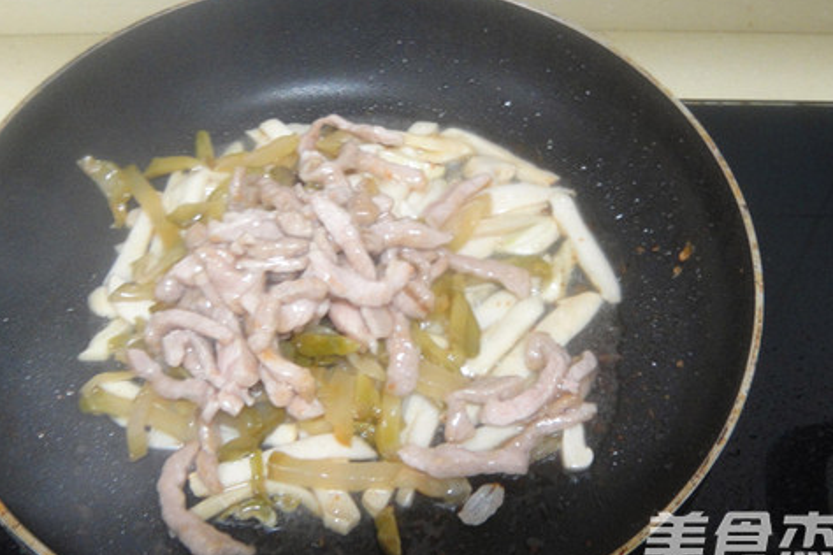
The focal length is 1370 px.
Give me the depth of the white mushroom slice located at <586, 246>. Roughly 20.1 in.
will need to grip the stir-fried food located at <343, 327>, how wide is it 7.3 in wide.
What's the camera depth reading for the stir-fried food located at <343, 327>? About 18.9 in from the camera.
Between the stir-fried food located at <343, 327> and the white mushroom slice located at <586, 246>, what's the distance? It comes to 3.9 in.
